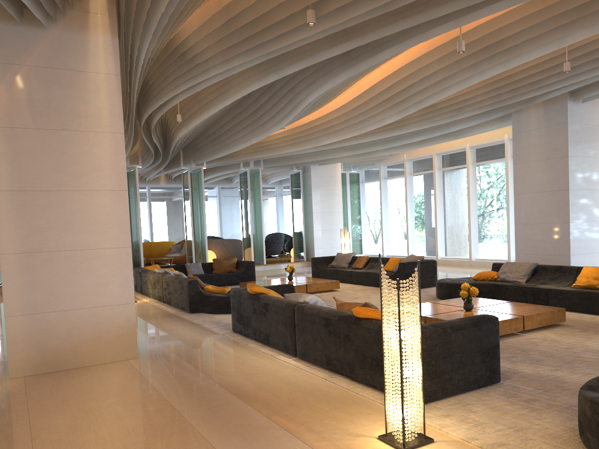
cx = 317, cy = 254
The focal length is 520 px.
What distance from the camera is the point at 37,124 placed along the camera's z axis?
526cm

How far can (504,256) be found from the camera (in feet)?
47.3

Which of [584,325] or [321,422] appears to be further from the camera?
[584,325]

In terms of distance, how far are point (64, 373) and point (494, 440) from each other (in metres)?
4.23

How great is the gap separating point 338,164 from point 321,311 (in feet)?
46.2

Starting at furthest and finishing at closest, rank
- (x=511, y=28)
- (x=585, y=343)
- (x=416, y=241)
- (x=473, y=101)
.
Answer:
(x=416, y=241), (x=473, y=101), (x=511, y=28), (x=585, y=343)

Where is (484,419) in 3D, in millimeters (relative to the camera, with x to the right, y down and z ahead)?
(1140, 1130, 3550)

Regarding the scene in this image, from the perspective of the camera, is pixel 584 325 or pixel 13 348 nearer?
pixel 13 348

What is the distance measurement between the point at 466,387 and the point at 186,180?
13823mm

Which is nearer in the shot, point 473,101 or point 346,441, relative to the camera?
point 346,441

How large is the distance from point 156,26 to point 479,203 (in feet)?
37.1

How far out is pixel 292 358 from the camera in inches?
215

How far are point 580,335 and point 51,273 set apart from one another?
229 inches

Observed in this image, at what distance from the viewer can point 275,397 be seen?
4262 millimetres

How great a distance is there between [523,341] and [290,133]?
933 cm

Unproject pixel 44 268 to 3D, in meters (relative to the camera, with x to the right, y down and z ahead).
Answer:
(-2.80, 0.14, 5.32)

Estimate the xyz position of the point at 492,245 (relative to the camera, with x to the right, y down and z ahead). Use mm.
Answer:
(4968, -261, 14745)

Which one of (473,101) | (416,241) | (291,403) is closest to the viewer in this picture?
(291,403)

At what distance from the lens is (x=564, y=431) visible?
3299mm

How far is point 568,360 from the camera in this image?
491 cm

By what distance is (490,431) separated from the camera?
11.0 ft

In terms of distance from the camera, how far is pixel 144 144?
562 inches

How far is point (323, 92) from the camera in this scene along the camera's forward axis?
8.68m
